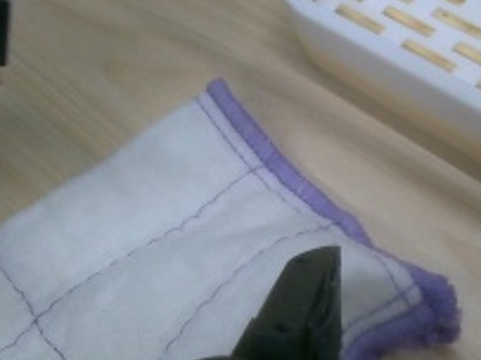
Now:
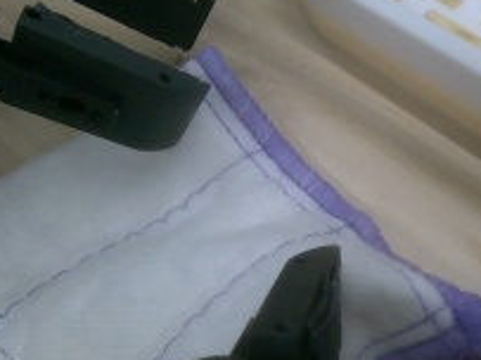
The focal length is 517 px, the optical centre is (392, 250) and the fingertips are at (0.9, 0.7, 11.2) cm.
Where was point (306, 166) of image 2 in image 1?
[302, 178]
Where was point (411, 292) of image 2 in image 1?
[385, 274]
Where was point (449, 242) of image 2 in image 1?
[425, 237]
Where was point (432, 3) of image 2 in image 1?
[409, 33]
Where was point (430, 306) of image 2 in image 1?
[401, 285]
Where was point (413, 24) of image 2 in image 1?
[391, 54]
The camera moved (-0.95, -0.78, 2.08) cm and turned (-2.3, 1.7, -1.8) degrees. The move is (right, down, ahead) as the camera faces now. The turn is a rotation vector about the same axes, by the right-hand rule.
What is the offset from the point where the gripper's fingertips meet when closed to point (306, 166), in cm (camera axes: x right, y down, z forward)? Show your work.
Same point in image 1: (302, 178)
Lens distortion: small
Corrected for the turn = (302, 178) rotated by (2.3, -1.7, 1.8) degrees = (288, 153)
Disparity in x = 288 - 306 = -18 px
Pixels from centre = 288 - 392 = -104 px
Depth = (focal length × move right - pixels from centre × move ahead) / disparity = (517 × (-0.95) - (-104) × 2.08) / (-18) = (-491.15 - (-216.32)) / (-18) = -274.83 / (-18) = 15.3 cm
Right of the camera = (x - centre x) × depth / focal length = (306 - 392) × 15.3 / 517 = -2.5 cm
Down from the camera = (y - centre y) × depth / focal length = (166 - 250) × 15.3 / 517 = -2.5 cm
Offset = (right, down, depth) - fingertips = (-2.5, -2.5, 15.3) - (0.9, 0.7, 11.2) = (-3.4, -3.2, 4.1) cm
Between the fingers? no
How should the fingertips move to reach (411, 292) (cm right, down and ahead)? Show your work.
Same point in image 1: (385, 274)
Lens distortion: small
Corrected for the turn = (385, 274) rotated by (2.3, -1.7, 1.8) degrees = (369, 253)
Disparity in x = 369 - 411 = -42 px
Pixels from centre = 369 - 392 = -23 px
Depth = (focal length × move right - pixels from centre × move ahead) / disparity = (517 × (-0.95) - (-23) × 2.08) / (-42) = (-491.15 - (-47.84)) / (-42) = -443.31 / (-42) = 10.6 cm
Right of the camera = (x - centre x) × depth / focal length = (411 - 392) × 10.6 / 517 = 0.4 cm
Down from the camera = (y - centre y) × depth / focal length = (292 - 250) × 10.6 / 517 = 0.9 cm
Offset = (right, down, depth) - fingertips = (0.4, 0.9, 10.6) - (0.9, 0.7, 11.2) = (-0.5, 0.2, -0.6) cm
Between the fingers? yes
